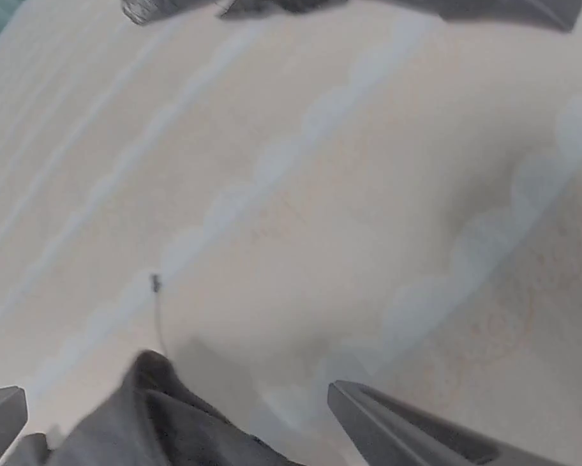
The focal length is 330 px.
i need the depth for the surface at (x=108, y=6)
Measure in millimeters.

about 275 mm

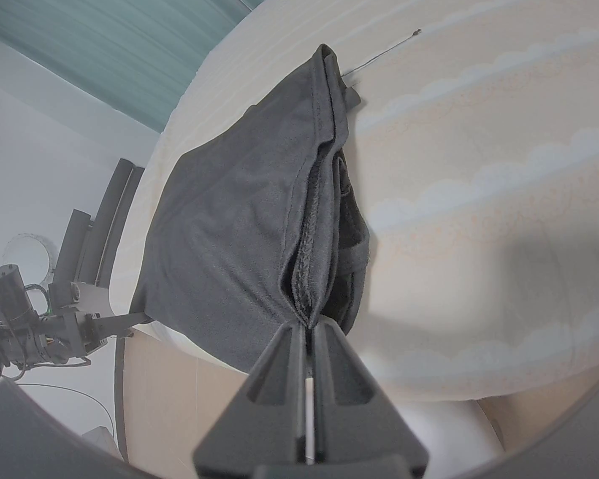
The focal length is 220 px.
i need the depth for the surface at (x=209, y=87)
Measure in millimeters.

about 504 mm

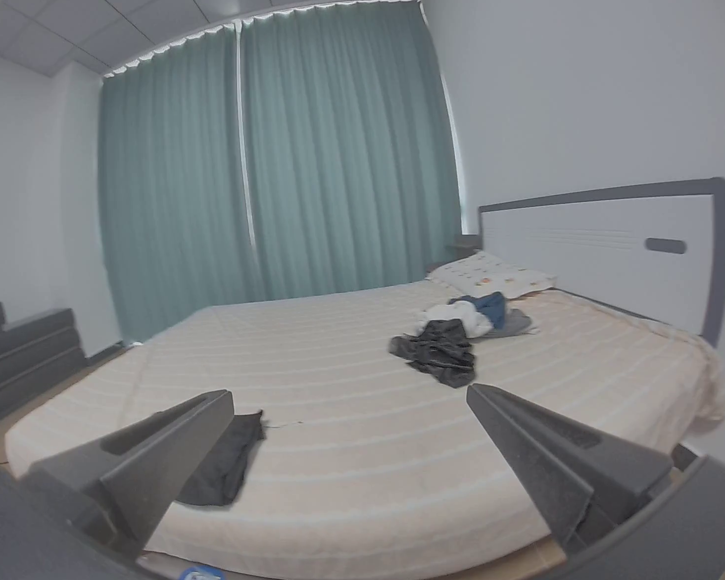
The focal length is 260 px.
i need the depth for the surface at (x=221, y=157)
Measure in millimeters.

about 1594 mm

